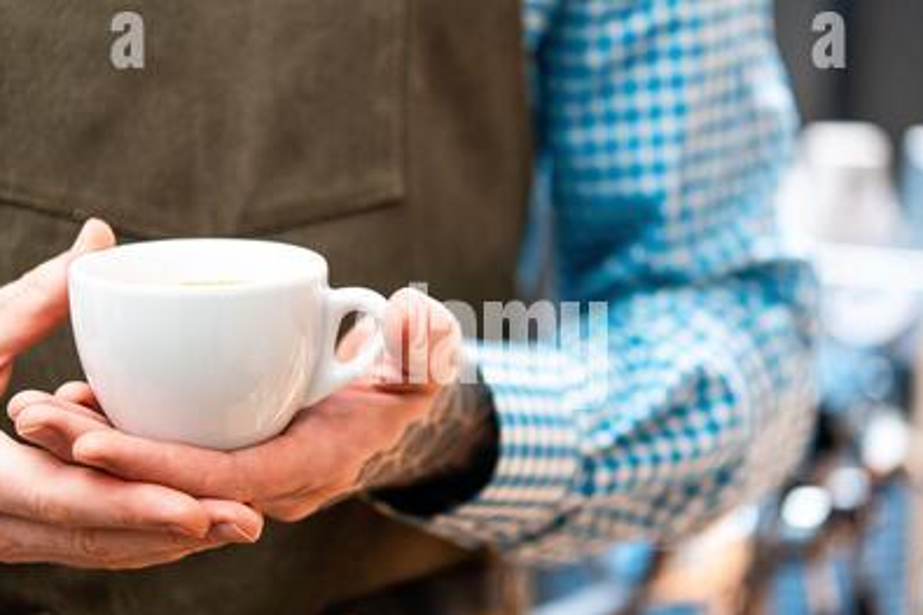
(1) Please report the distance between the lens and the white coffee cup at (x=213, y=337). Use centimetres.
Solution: The camera is 93.0 centimetres from the white coffee cup at (x=213, y=337).
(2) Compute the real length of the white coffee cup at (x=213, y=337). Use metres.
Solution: Estimated 0.117 metres.
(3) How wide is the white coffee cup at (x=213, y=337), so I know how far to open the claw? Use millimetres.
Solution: 79 millimetres
